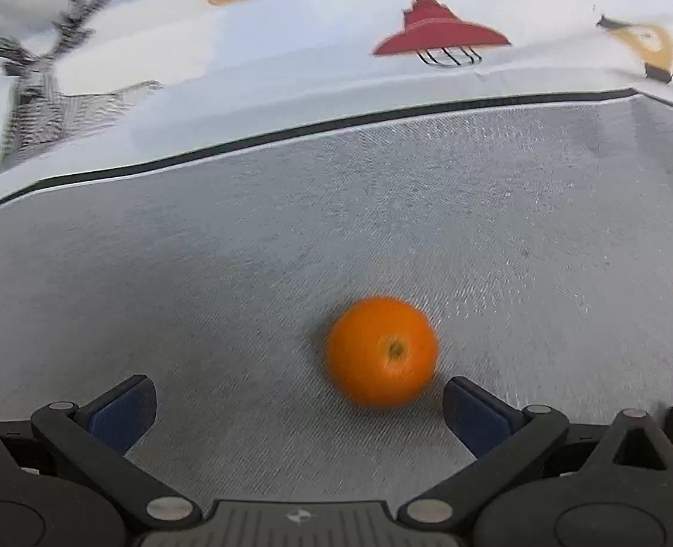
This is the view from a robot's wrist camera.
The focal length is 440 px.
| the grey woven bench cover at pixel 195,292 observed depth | 16.7 centimeters |
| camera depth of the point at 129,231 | 17.7 centimeters |
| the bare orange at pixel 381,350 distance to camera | 13.5 centimeters |
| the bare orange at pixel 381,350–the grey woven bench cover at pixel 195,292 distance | 7.8 centimeters |
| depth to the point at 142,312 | 16.4 centimeters |
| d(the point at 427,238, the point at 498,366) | 5.7 centimeters |
